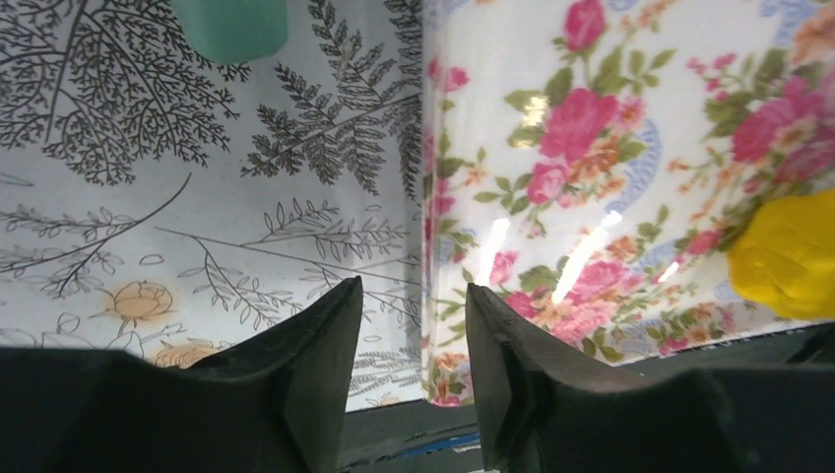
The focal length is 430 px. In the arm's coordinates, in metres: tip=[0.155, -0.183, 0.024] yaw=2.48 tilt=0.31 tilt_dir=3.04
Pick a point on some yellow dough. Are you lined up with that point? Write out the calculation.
Yellow dough: at (781, 255)
Going straight down, the gripper lands at: (403, 264)
Gap right in the image ≈ 0.152 m
Gap up in the image ≈ -0.005 m, ignoring height (the point only appears above the landing spot because of the viewpoint)
Image right, in the arm's axes = (cos(yaw), sin(yaw)) = (cos(2.48), sin(2.48)) = (-0.789, 0.614)
Image up, in the arm's axes = (-sin(yaw), cos(yaw)) = (-0.614, -0.789)
Move = gap right × image right + gap up × image up = 0.152 × (-0.789, 0.614) + (-0.005) × (-0.614, -0.789) = (-0.117, 0.097) m
New position = tip + move = (0.155, -0.183) + (-0.117, 0.097) = (0.038, -0.086) m
Distance to move = √((-0.117)² + 0.097²) = 0.152 m
Lined up (within 0.02 m)? 0.152 ≥ 0.02, so no
